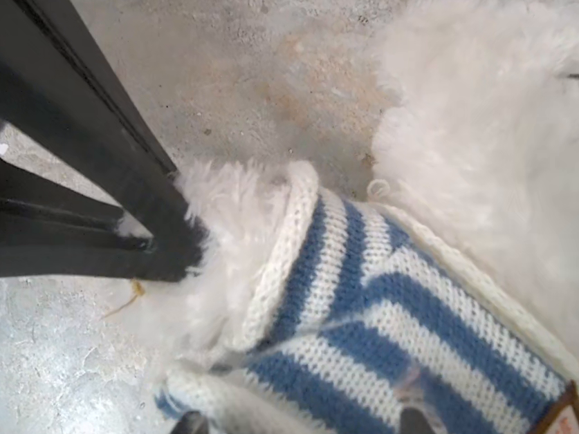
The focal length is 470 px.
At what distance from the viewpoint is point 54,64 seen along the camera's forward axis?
9.0cm

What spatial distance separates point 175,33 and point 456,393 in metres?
0.236

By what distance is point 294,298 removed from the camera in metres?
0.118

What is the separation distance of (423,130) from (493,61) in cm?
3.2

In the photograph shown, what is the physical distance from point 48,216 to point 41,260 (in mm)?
13

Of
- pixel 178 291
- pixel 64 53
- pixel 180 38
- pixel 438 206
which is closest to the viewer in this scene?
pixel 64 53

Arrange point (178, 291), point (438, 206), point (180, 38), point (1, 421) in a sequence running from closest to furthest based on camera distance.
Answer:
point (178, 291) < point (438, 206) < point (1, 421) < point (180, 38)

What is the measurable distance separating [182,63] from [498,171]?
19.0 centimetres

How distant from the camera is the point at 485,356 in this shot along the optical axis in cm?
12.1

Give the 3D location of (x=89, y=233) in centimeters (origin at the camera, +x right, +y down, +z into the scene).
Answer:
(-4.9, 0.3, 11.6)

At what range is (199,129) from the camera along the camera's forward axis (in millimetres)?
251

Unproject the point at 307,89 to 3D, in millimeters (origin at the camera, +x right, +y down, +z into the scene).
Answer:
(9, -66, 252)

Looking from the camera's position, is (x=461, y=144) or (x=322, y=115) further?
(x=322, y=115)

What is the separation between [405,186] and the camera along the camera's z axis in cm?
15.3

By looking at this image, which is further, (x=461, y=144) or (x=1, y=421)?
(x=1, y=421)

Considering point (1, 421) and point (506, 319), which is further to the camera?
point (1, 421)

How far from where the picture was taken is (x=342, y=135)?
0.242 meters

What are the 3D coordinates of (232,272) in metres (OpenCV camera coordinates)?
(-0.014, 0.013, 0.118)

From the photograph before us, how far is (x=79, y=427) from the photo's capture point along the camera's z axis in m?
0.214

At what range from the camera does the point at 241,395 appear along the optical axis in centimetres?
10.7

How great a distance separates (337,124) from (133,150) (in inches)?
6.16

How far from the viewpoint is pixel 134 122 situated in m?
0.111

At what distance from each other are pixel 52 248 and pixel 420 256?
0.303 feet
